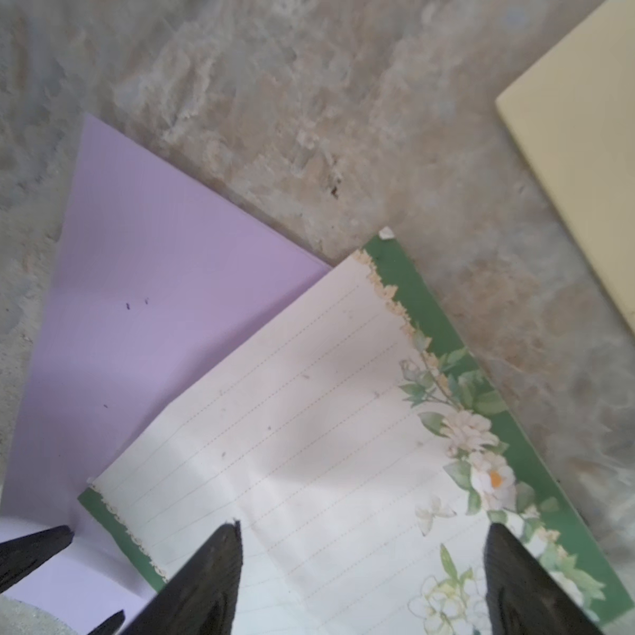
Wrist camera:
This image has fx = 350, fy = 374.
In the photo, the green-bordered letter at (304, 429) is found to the left of the gripper.
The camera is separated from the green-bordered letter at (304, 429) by 11.4 centimeters.
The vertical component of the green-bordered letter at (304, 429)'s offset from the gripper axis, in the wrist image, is 1.3 centimeters up.
